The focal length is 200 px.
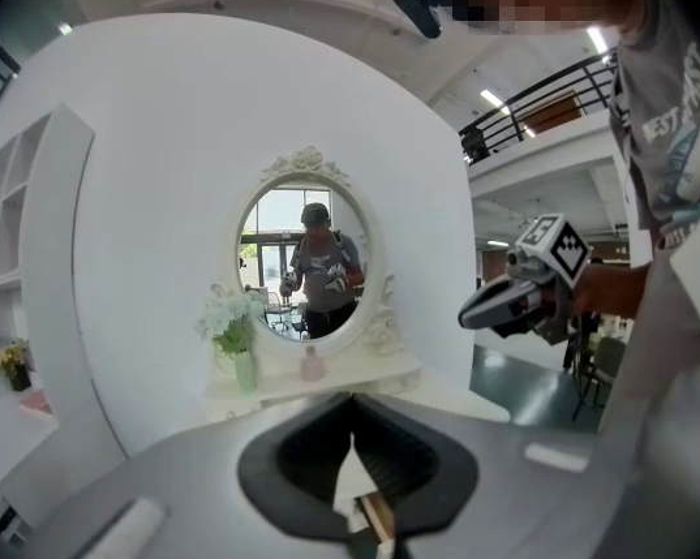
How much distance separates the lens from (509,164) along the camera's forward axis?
1941 mm

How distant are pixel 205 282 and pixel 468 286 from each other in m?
1.173

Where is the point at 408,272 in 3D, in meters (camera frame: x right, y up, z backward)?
(0.239, 0.028, -0.784)

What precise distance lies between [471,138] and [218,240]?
382.4cm

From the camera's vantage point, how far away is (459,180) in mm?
954

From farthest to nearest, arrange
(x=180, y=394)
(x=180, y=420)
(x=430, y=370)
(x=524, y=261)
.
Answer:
(x=430, y=370) → (x=180, y=394) → (x=180, y=420) → (x=524, y=261)

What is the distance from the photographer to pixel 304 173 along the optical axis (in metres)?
0.624

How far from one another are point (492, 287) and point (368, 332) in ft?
1.684

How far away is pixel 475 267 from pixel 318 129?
1.011 m

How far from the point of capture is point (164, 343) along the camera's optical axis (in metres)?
0.481

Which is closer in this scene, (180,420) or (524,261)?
(524,261)

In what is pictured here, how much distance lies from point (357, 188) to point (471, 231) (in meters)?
0.706

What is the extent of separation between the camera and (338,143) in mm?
668

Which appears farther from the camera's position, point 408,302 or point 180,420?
point 408,302

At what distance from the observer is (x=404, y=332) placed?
76.9cm

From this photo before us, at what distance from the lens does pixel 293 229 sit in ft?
2.133

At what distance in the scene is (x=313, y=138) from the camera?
633mm

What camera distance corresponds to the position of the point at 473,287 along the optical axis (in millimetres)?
987

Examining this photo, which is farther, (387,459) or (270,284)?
(270,284)

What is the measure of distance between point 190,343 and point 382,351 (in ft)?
2.243

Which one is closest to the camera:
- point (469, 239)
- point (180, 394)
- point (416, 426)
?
point (416, 426)

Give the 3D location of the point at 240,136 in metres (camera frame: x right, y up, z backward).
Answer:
(-0.372, 0.506, -0.551)

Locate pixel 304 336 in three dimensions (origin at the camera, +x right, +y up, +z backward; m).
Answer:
(-0.160, -0.200, -0.655)
